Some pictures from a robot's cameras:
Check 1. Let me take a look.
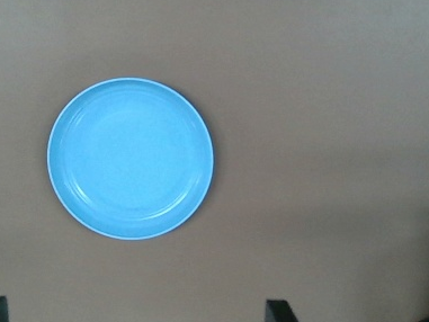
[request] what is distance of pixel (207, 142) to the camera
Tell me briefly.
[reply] Somewhere near 52.4 centimetres.
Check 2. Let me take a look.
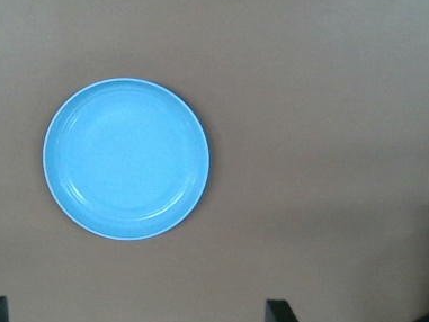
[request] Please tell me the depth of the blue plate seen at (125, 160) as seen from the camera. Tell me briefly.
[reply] 53.6 centimetres.
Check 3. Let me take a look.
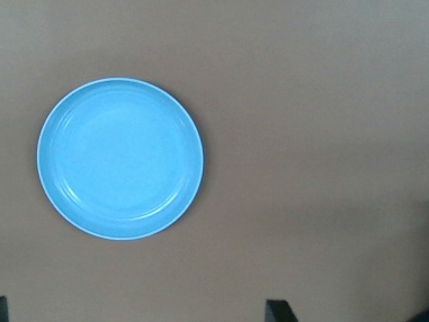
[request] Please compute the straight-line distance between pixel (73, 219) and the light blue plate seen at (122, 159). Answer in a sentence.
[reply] The distance is about 9.8 centimetres.
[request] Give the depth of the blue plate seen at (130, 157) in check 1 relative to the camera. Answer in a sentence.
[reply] I'd say 53.6 centimetres.
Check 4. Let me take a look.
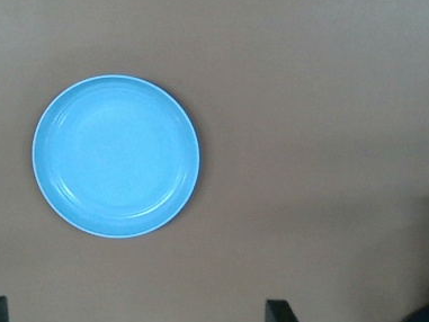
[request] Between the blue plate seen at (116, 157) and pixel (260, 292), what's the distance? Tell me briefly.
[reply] 26.3 centimetres or so.
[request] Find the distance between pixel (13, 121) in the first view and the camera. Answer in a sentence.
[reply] It's 51.8 centimetres away.
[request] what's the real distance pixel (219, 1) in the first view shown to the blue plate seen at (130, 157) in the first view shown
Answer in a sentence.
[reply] It comes to 21.5 centimetres.
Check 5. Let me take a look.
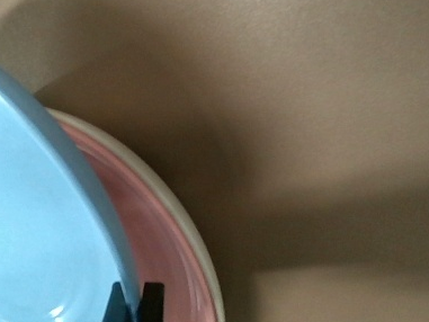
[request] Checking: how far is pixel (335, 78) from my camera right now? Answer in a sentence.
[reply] It's about 16.0 centimetres away.
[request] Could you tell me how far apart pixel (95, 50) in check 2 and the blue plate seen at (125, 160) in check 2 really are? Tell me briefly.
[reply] Around 13.9 centimetres, point to point.
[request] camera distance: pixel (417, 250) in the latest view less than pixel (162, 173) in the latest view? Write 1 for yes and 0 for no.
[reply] 1
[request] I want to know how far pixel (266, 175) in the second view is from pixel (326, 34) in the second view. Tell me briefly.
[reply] About 18.4 centimetres.
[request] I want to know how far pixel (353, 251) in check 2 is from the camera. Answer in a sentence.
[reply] I'd estimate 59.3 centimetres.
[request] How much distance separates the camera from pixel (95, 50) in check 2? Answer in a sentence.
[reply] It's 51.0 centimetres away.
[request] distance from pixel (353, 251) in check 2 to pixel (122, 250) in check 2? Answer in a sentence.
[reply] It's about 30.4 centimetres.
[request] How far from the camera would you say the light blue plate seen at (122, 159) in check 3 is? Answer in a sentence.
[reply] Its depth is about 53.4 centimetres.
